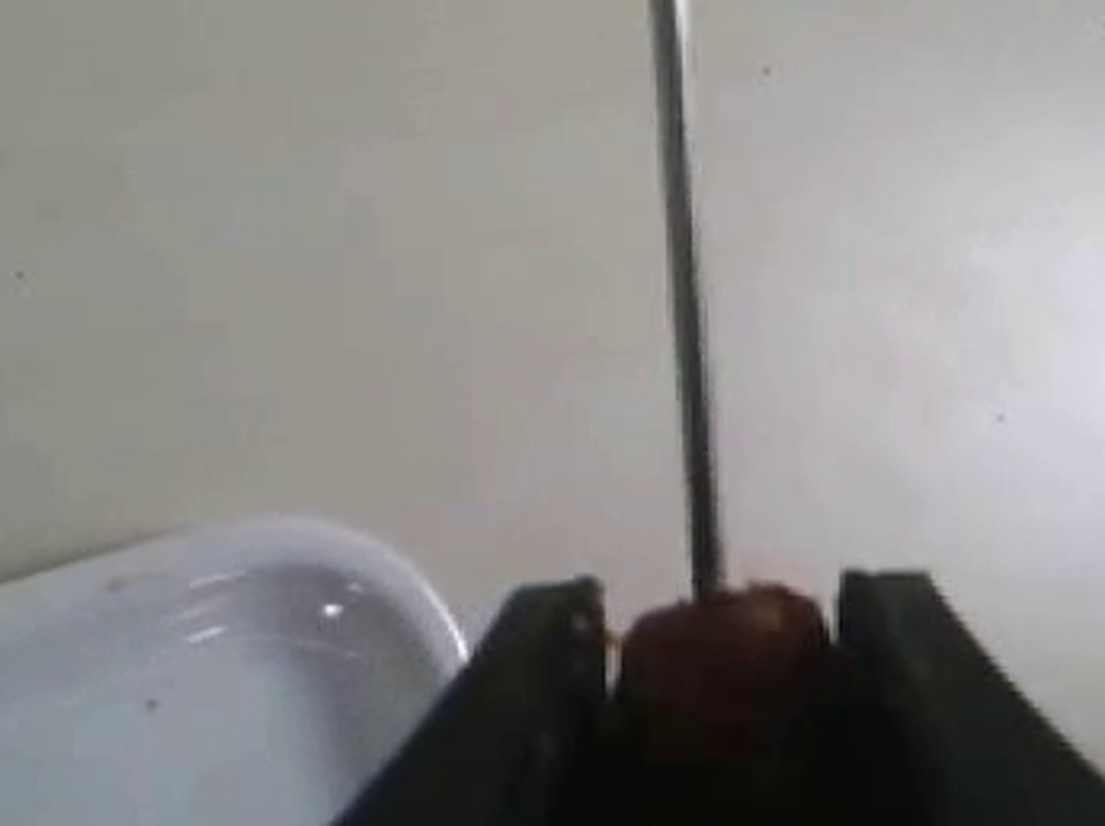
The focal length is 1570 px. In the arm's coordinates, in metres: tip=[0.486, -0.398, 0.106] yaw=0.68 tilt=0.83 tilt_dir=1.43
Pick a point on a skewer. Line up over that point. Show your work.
Skewer: at (667, 62)
Spot straight below the gripper: (717, 697)
Gap right in the picture ≈ 0.090 m (measured parallel to the ground, though from here the point appears left of the landing spot)
Gap up in the picture ≈ 0.099 m
Picture right, in the arm's axes = (cos(yaw), sin(yaw)) = (cos(0.68), sin(0.68)) = (0.778, 0.629)
Picture up, in the arm's axes = (-sin(yaw), cos(yaw)) = (-0.629, 0.778)
Move = gap right × picture right + gap up × picture up = 0.090 × (0.778, 0.629) + 0.099 × (-0.629, 0.778) = (0.008, 0.134) m
New position = tip + move = (0.486, -0.398) + (0.008, 0.134) = (0.494, -0.264) m
Distance to move = √(0.008² + 0.134²) = 0.134 m
Lined up before moving (within 0.02 m)? 0.134 ≥ 0.02, so no
